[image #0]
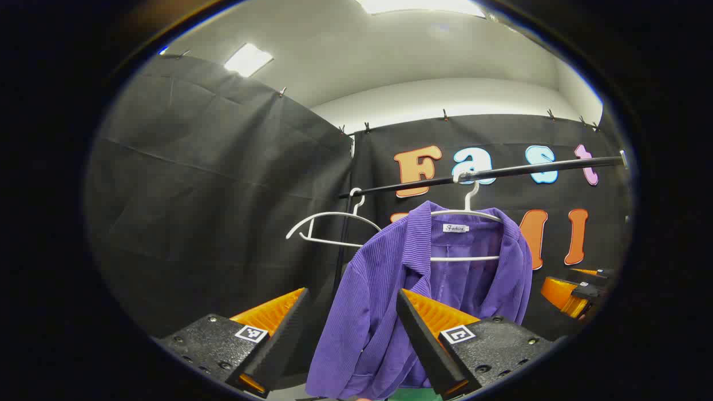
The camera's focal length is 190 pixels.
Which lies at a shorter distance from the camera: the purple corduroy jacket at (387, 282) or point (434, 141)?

the purple corduroy jacket at (387, 282)

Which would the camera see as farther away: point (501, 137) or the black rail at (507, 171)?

point (501, 137)

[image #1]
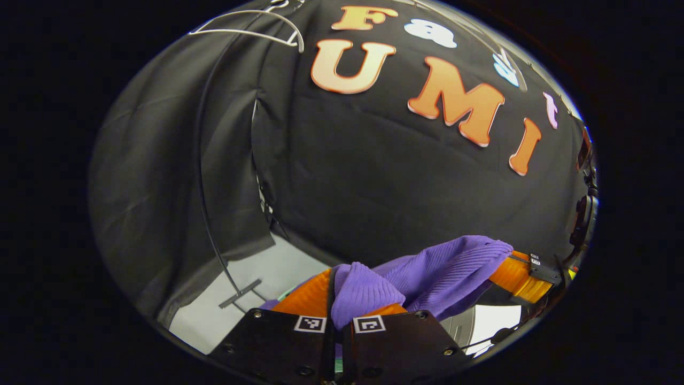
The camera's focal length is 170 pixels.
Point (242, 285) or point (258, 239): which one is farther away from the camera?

point (258, 239)

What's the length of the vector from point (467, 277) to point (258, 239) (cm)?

93.2 centimeters

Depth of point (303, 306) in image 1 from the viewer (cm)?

7.9 centimeters

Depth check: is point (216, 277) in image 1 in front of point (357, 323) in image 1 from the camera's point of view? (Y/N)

N

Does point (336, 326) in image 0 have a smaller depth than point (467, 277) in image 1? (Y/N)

N

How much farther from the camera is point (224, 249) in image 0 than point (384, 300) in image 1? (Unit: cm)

46.1 centimeters

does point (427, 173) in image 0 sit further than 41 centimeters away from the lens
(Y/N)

Y

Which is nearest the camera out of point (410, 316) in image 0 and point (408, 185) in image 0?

point (410, 316) in image 0

